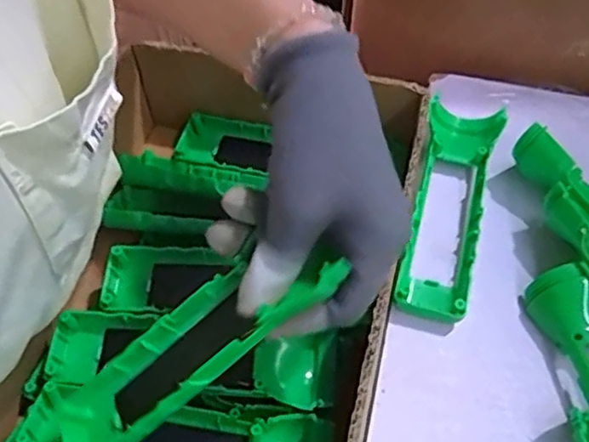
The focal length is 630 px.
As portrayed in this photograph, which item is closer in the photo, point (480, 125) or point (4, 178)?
point (4, 178)

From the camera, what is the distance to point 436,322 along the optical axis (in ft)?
1.208

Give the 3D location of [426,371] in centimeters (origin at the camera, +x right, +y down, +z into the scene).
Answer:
(7.5, 8.6, 35.8)

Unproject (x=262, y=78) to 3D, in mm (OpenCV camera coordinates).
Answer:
(-16, -70, 307)

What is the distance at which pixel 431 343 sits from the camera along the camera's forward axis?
0.368m

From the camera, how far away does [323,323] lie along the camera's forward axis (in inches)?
11.33

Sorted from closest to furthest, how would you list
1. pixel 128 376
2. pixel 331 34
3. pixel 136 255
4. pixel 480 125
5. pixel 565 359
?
pixel 331 34, pixel 128 376, pixel 565 359, pixel 136 255, pixel 480 125

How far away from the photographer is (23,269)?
0.260 metres

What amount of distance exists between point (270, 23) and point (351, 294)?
0.423 feet

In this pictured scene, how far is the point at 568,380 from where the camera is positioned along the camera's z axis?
1.160 ft

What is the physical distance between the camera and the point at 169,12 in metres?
0.331

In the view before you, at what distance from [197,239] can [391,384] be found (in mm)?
155

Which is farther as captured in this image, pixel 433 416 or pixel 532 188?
pixel 532 188

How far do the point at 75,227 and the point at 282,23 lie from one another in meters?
0.132

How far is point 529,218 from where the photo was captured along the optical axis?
0.417 meters

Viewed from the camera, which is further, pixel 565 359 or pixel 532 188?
pixel 532 188

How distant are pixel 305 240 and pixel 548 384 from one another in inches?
7.07

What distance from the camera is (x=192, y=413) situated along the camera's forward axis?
346 mm

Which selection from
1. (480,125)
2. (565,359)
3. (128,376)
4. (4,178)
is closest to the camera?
(4,178)

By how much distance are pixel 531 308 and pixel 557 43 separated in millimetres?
248

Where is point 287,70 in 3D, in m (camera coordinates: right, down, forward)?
(-0.003, -0.068, 0.283)

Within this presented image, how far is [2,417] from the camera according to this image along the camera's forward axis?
354 millimetres

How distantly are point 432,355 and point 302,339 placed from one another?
0.077m
